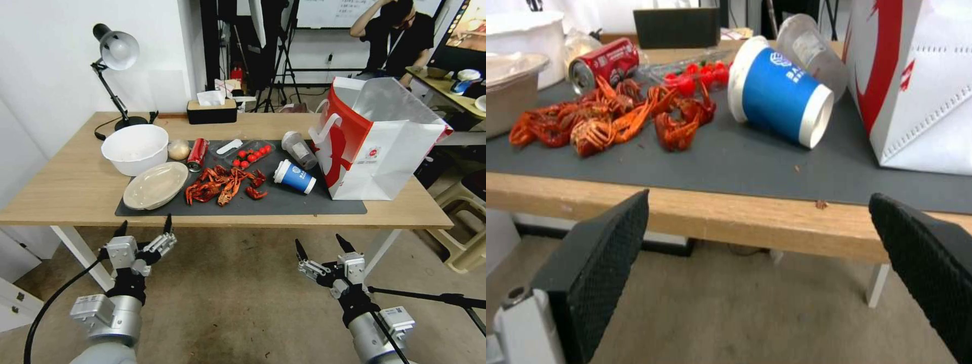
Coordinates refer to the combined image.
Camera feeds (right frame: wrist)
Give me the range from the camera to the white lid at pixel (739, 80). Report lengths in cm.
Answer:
33.9 cm
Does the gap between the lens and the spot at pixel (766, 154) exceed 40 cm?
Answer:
No
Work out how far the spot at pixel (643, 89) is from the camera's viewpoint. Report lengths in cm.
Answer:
51.4 cm
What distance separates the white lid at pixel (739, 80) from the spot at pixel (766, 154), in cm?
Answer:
8.0 cm
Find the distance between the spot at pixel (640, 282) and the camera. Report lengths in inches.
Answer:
47.9 in
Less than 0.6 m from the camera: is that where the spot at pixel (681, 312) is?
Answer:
No
